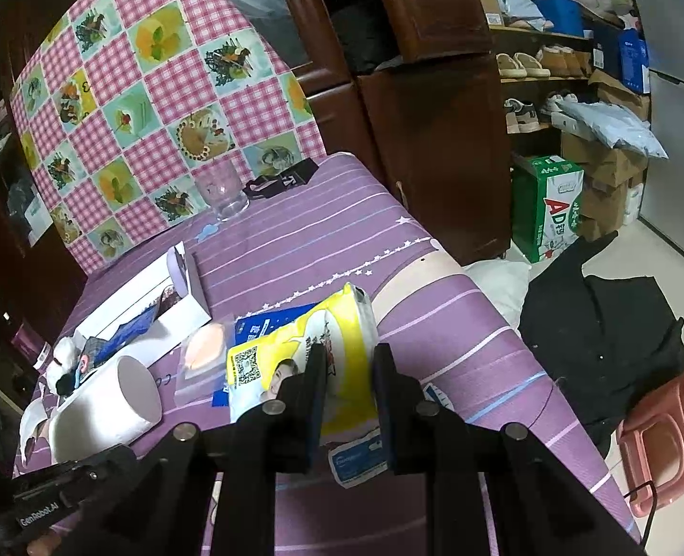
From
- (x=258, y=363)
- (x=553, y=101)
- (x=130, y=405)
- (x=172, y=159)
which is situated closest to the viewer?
(x=258, y=363)

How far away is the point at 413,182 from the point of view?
2.271 ft

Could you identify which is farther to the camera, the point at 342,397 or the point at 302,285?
the point at 302,285

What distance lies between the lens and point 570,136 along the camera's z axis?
0.669 m

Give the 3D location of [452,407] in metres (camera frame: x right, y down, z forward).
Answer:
(0.066, 0.077, 0.154)

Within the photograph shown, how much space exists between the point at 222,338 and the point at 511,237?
1.081m

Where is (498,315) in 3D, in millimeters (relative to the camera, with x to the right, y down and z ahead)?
(115, 27, 192)

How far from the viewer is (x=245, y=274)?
34.4 centimetres

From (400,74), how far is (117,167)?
664mm

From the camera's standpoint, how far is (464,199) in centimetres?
75.7

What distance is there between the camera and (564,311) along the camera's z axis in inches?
27.41

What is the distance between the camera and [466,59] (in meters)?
0.516

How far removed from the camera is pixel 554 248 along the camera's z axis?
0.855 meters

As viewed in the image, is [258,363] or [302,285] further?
[302,285]

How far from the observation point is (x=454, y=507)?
4.3 centimetres

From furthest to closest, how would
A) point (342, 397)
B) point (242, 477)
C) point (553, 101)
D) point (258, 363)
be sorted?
point (553, 101), point (258, 363), point (342, 397), point (242, 477)

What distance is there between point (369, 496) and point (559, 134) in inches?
46.27

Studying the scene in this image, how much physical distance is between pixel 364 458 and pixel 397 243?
20.4 centimetres

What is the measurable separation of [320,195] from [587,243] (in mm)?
1049

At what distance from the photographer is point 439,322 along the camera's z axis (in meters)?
0.205

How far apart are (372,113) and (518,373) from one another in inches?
23.33

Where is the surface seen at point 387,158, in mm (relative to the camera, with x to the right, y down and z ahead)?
(106, -279, 641)

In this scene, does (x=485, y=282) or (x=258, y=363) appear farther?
(x=485, y=282)
